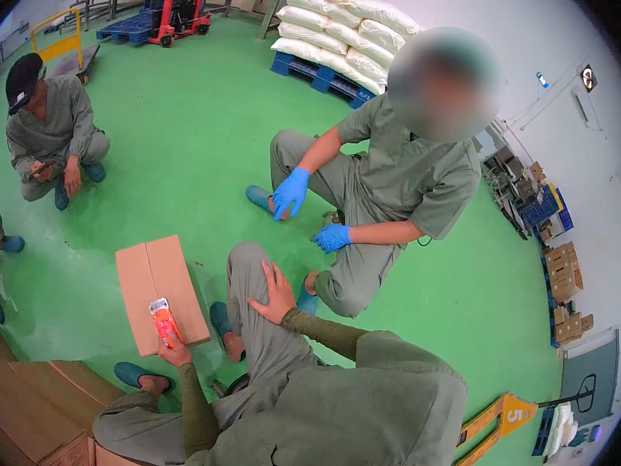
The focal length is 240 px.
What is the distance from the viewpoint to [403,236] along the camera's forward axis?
0.780m

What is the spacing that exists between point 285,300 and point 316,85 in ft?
6.825

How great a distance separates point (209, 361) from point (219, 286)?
1.126 feet

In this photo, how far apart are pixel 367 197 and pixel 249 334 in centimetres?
60.8

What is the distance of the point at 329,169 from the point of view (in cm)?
91.5

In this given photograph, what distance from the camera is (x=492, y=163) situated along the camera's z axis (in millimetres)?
3033

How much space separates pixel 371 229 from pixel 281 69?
1838 mm

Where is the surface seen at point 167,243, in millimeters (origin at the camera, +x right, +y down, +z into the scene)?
(-466, 31, 678)

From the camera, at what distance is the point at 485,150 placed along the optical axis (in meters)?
2.424

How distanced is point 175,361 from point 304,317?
372mm

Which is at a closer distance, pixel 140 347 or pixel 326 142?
pixel 140 347

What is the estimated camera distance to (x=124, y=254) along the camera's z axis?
604 mm

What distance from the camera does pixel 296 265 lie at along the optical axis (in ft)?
4.002

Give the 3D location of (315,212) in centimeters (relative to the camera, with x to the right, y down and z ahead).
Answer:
(3.2, -13.5, 156.2)

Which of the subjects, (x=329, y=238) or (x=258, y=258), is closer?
(x=258, y=258)

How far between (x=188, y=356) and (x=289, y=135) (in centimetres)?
79.2

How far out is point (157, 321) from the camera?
0.497 meters

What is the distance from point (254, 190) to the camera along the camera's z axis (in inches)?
48.61

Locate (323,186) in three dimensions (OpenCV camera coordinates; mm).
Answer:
(54, -184, 930)

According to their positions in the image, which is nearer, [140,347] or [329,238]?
[140,347]

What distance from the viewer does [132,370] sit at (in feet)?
2.017
